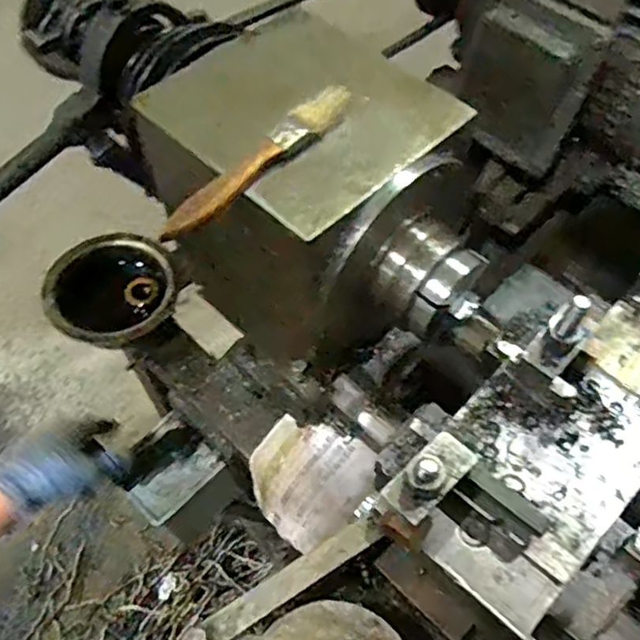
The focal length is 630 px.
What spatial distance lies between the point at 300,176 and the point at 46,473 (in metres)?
0.310

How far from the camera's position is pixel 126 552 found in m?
1.248

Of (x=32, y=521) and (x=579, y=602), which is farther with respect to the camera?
(x=32, y=521)

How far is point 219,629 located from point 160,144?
336mm

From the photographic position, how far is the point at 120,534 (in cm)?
126.7

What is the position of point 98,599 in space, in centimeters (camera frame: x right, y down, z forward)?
(-42.1, 53.4, 118.7)

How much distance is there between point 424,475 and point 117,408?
1240mm

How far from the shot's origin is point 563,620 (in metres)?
0.390

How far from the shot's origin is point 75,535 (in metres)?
1.277

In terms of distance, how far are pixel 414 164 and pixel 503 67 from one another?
9.35 inches

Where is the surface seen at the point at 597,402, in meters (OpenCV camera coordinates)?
(0.182, 0.054, 0.406)

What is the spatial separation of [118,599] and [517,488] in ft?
3.427

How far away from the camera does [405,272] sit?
409mm

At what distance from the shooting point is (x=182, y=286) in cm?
64.6

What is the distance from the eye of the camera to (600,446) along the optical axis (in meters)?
0.392

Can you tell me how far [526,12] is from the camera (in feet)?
1.831

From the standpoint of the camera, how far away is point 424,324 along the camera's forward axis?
16.16 inches

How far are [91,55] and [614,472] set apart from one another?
497 mm

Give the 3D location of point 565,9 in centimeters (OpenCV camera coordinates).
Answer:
(21.2, -26.6, 55.5)

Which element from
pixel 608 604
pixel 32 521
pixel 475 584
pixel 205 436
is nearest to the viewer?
pixel 475 584

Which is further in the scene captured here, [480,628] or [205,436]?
[205,436]

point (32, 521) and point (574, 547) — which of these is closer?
point (574, 547)

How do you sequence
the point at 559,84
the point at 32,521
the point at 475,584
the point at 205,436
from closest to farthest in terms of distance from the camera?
the point at 475,584 → the point at 559,84 → the point at 205,436 → the point at 32,521
